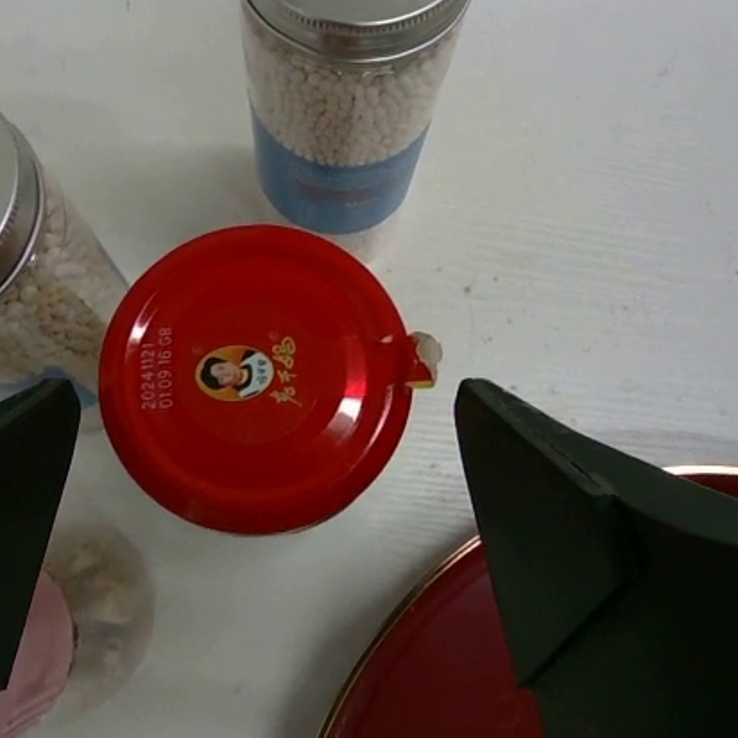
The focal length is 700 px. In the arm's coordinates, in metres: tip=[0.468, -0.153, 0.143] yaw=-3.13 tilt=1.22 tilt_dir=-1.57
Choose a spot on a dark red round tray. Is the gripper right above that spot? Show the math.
Dark red round tray: pixel (432, 676)
Spot straight below the gripper: (264, 395)
Offset right in the picture ≈ 0.058 m
Offset up in the picture ≈ -0.072 m
Picture right, in the arm's axes = (cos(yaw), sin(yaw)) = (cos(-3.13), sin(-3.13)) = (-1.000, -0.012)
Picture up, in the arm's axes = (-sin(yaw), cos(yaw)) = (0.012, -1.000)
Move = offset right × picture right + offset up × picture up = 0.058 × (-1.000, -0.012) + (-0.072) × (0.012, -1.000) = (-0.059, 0.071) m
New position = tip + move = (0.468, -0.153) + (-0.059, 0.071) = (0.409, -0.082) m
Length of the move = √((-0.059)² + 0.071²) = 0.092 m
Lined up (within 0.02 m)? 0.092 ≥ 0.02, so no
